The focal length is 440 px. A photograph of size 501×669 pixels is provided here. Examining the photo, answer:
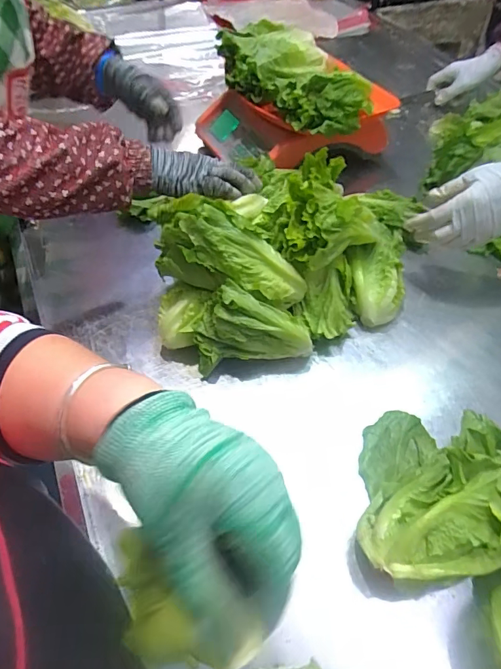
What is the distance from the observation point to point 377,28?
1250mm

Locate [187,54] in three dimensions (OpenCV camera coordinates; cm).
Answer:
(-15.6, -69.5, 108.8)

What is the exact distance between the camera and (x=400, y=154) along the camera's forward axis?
0.932 metres

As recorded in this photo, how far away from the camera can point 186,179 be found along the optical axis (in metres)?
0.560

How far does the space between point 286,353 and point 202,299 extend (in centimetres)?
12.5

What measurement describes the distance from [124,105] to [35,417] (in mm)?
685

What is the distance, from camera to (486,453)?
409 mm

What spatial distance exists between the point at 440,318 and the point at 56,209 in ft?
1.726

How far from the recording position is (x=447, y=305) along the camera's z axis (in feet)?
2.117

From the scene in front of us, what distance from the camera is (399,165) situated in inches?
36.95

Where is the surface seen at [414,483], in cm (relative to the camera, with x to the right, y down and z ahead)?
(15.9, 14.5, 43.0)

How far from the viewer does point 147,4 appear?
126.0 cm

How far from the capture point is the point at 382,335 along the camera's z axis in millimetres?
600

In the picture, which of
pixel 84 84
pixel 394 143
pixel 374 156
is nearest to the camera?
pixel 84 84

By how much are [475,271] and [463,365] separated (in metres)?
0.189

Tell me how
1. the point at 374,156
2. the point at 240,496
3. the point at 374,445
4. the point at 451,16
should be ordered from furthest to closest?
the point at 451,16 → the point at 374,156 → the point at 374,445 → the point at 240,496

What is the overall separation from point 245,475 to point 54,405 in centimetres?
13.1

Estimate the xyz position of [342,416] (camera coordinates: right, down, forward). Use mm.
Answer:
(120, 107, 577)

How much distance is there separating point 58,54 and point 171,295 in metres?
0.479

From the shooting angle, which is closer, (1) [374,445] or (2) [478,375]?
(1) [374,445]

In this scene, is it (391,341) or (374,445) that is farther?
(391,341)

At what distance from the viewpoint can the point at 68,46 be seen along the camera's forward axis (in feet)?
2.298

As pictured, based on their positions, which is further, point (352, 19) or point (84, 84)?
point (352, 19)
